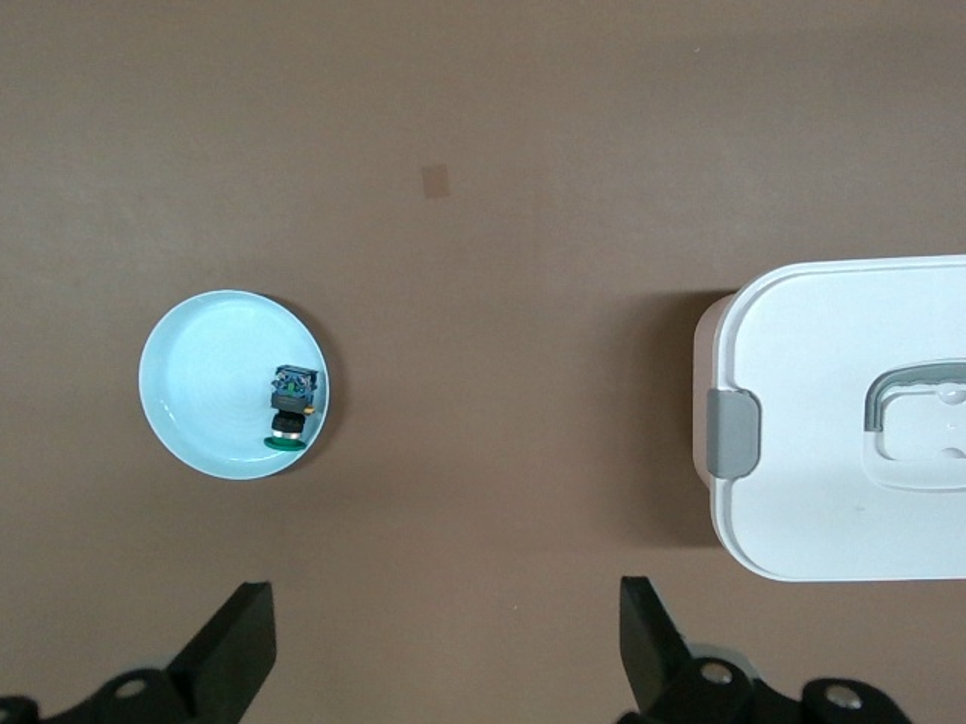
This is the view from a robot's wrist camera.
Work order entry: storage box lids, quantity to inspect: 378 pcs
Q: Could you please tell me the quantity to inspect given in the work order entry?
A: 378 pcs
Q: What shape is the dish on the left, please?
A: The dish is round.
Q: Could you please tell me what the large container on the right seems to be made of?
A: It seems to be made of plastic.
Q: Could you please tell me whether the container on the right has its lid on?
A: Yes, it does.
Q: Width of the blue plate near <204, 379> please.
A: Something like 19 cm.
